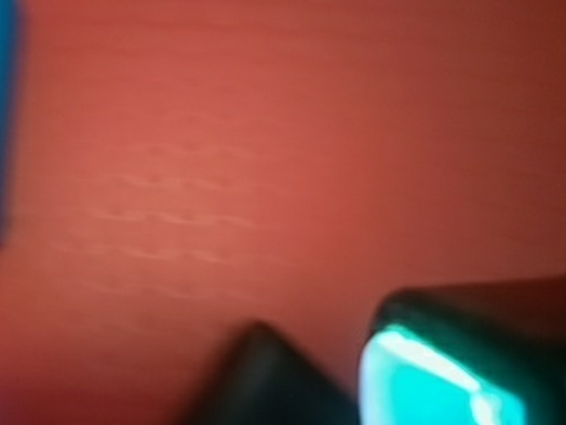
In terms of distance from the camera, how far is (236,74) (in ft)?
0.448

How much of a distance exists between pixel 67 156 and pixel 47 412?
59 mm

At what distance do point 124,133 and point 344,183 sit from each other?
54 millimetres

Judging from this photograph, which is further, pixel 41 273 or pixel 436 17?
pixel 436 17

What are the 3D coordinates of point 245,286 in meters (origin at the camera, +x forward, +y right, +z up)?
(0.129, -0.008, -0.017)

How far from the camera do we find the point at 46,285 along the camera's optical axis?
0.120 m

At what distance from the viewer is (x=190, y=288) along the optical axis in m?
0.126

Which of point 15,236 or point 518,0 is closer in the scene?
point 15,236

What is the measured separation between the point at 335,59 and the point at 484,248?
0.192 ft

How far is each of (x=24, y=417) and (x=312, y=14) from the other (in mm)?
120

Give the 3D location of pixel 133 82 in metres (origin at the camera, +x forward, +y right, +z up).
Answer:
(0.131, -0.036, 0.032)

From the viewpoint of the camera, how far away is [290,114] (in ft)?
0.451

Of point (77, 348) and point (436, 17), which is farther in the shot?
point (436, 17)

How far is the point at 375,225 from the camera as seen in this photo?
13.8cm

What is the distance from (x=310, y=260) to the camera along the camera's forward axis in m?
0.133

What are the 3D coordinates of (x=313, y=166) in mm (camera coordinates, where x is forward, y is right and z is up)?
(137, 8, 11)

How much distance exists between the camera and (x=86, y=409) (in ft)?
0.387

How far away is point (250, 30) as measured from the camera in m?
0.139

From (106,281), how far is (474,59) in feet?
0.358

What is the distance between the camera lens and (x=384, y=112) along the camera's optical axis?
143mm
